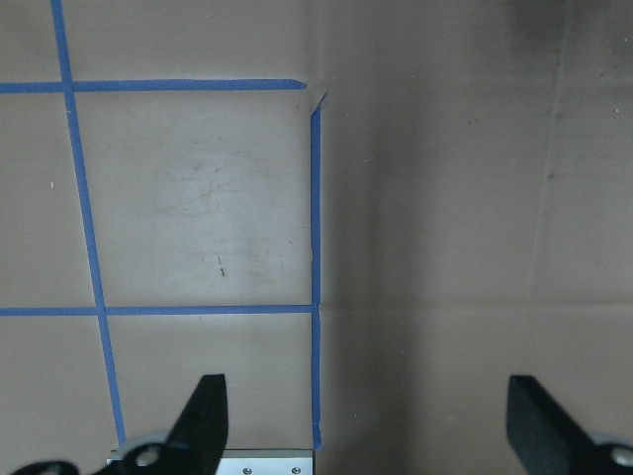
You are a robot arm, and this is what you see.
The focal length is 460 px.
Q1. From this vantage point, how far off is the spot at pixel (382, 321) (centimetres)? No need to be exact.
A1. 53 centimetres

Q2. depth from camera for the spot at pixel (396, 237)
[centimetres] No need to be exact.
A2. 50 centimetres

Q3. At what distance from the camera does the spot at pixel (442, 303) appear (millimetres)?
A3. 525 millimetres

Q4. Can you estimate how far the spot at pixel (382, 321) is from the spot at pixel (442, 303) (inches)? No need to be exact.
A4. 3 inches

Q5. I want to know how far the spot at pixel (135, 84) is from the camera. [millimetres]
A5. 446 millimetres

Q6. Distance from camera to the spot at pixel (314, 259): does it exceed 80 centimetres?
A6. nope

